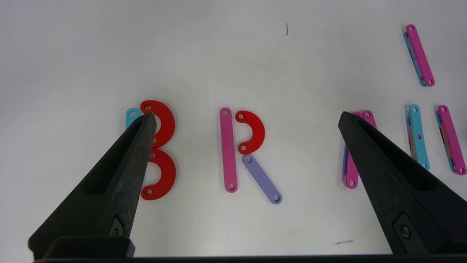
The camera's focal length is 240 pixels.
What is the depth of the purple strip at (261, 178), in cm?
36.2
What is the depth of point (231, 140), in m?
0.36
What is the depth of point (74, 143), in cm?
32.8
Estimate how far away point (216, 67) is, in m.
0.39
